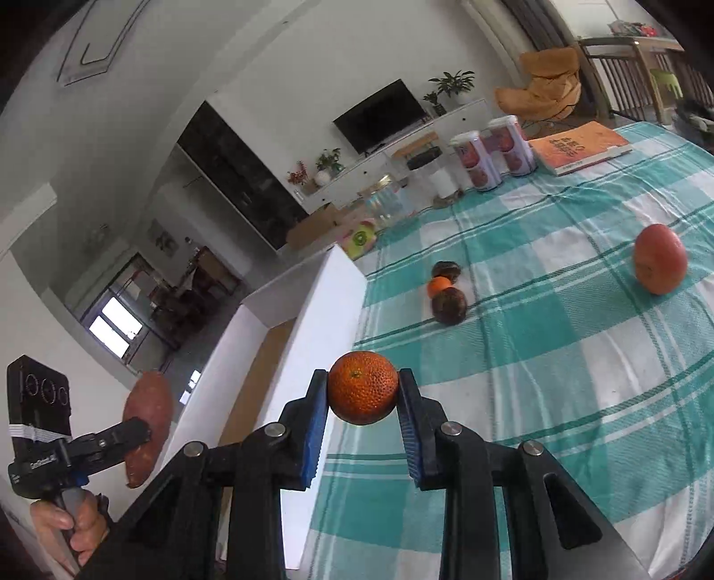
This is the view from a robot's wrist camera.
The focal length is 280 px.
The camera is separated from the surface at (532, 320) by 25 cm.
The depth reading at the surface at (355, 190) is 283 cm.
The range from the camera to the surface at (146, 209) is 348 cm.
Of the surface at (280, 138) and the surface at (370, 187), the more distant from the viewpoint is the surface at (280, 138).
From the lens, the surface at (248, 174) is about 288 cm away.
